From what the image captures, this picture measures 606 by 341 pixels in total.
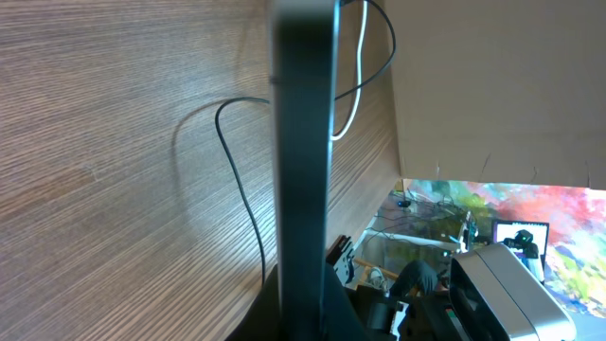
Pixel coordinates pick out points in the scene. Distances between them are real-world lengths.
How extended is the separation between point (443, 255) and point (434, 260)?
0.225ft

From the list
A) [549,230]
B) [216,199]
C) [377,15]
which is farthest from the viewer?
[549,230]

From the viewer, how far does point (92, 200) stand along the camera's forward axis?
272 millimetres

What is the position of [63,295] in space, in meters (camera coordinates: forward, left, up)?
(0.260, 0.205, -0.105)

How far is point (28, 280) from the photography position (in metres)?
0.24

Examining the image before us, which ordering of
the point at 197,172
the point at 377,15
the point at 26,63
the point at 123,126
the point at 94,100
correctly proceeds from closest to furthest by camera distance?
the point at 26,63, the point at 94,100, the point at 123,126, the point at 197,172, the point at 377,15

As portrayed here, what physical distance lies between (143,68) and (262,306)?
30.8cm

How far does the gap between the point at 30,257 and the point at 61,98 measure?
129mm

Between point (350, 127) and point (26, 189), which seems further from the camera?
point (350, 127)

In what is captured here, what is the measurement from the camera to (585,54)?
1.965ft

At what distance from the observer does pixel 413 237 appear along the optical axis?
7.602ft

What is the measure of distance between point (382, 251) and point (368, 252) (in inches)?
4.48

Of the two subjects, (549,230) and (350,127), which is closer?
(350,127)

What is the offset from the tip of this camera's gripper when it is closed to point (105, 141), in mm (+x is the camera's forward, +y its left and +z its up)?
(183, 180, 61)

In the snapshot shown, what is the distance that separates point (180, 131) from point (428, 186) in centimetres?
232.5

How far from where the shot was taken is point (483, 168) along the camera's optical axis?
31.44 inches

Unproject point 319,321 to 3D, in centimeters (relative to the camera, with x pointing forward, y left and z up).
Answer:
(6.6, -0.3, -3.2)

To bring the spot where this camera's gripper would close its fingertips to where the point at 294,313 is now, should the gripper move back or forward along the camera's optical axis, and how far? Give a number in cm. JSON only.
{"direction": "back", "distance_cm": 3.1}

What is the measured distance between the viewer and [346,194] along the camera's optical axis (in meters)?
0.66

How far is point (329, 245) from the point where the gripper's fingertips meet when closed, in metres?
0.54

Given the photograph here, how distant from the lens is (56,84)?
0.25m

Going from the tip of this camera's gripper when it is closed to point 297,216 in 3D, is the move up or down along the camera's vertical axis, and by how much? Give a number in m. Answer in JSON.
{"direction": "up", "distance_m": 0.026}

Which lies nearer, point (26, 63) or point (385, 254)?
point (26, 63)

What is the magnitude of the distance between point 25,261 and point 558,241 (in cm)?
263.9

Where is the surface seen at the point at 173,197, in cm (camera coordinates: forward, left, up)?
(33.7, 14.3, -2.8)

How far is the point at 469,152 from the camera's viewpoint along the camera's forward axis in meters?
0.80

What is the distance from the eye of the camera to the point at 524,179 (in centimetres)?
75.7
